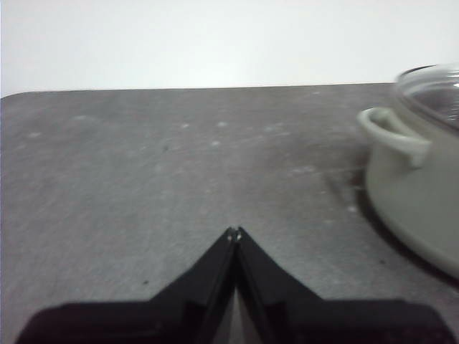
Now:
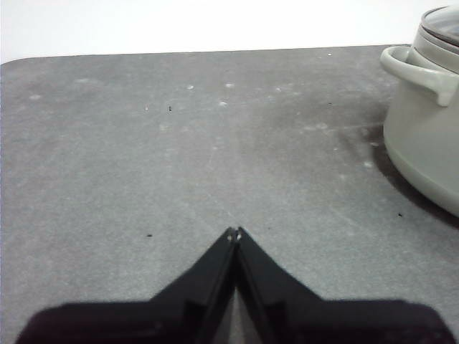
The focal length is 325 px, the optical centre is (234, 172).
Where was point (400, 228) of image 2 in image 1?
[381, 276]
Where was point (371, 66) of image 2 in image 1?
[356, 105]
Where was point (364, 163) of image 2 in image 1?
[349, 208]
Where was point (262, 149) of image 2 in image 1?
[254, 192]
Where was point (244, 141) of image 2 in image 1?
[237, 183]
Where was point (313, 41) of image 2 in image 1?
[302, 80]
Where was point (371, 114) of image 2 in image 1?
[356, 156]
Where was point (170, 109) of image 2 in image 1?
[165, 149]
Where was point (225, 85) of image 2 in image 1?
[218, 124]
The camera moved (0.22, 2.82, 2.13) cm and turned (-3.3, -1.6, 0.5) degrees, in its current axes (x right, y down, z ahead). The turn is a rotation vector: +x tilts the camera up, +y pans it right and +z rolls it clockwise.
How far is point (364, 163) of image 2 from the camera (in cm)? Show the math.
Same point in image 1: (349, 208)
Lens distortion: small
Without the rotation = (349, 208) rotated by (3.3, 1.6, -0.5) degrees = (359, 188)
Shift in y = 188 − 163 = 25 px
Pixels from centre = 188 − 172 = 16 px
Depth = (focal length × move down − pixels from centre × move ahead) / shift = (325 × 2.82 − 16 × 2.13) / 25 = (916.5 − 34.08) / 25 = 882.42 / 25 = 35.3 cm
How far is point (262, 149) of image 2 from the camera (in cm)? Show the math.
Same point in image 1: (254, 192)
Lens distortion: small
Without the rotation = (254, 192) rotated by (3.3, 1.6, -0.5) degrees = (263, 173)
Shift in y = 173 − 149 = 24 px
Pixels from centre = 173 − 172 = 1 px
Depth = (focal length × move down − pixels from centre × move ahead) / shift = (325 × 2.82 − 1 × 2.13) / 24 = (916.5 − 2.13) / 24 = 914.37 / 24 = 38.1 cm
